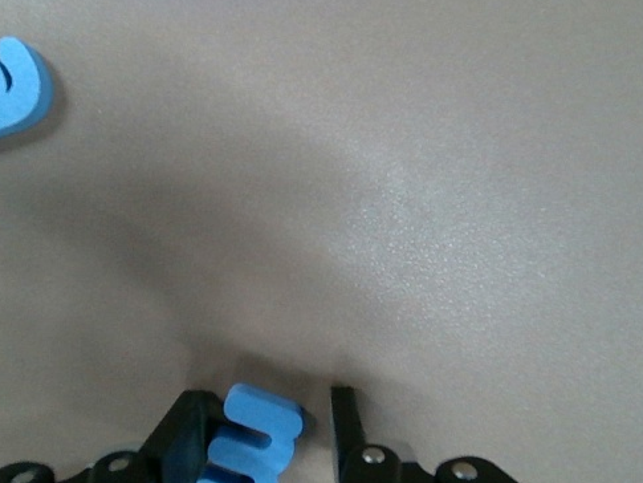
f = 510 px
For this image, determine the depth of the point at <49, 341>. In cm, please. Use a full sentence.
The z-distance from the camera to the point at <49, 341> is 14.7 cm.

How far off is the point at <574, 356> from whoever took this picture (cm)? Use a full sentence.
Seen from the camera, the point at <574, 356> lies at a depth of 16.0 cm.

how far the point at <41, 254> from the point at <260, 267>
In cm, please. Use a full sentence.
In the real scene, the point at <41, 254> and the point at <260, 267> are separated by 6.4 cm, point to point.

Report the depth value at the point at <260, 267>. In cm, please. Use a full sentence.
The camera is separated from the point at <260, 267> by 15.0 cm.

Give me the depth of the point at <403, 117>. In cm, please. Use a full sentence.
In camera coordinates, the point at <403, 117> has a depth of 15.0 cm.

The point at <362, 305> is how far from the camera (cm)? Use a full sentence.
Seen from the camera, the point at <362, 305> lies at a depth of 15.4 cm.

